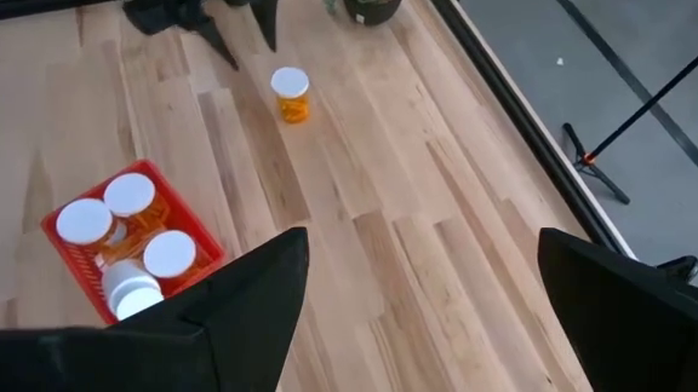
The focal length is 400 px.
### Would cropping away the left half of the photo leave the part of the basket at x=76, y=254 in it?
(a) yes
(b) no
b

### To extend this photo's scene beyond the white cap at x=131, y=191, continuing away from the gripper, should I add canvas on the left or right edge?
(a) right
(b) left
b

### If a hook dragged the white cap at x=131, y=191 horizontally until it reached the nearer side edge of the picture, would it move right or left?
(a) left
(b) right
a

